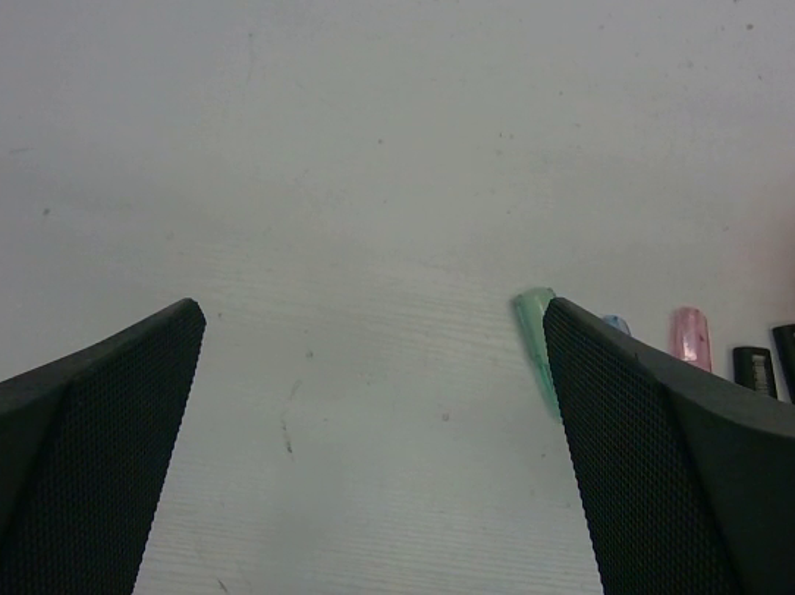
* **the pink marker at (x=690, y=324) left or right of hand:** right
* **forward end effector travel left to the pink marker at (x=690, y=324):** 13 cm
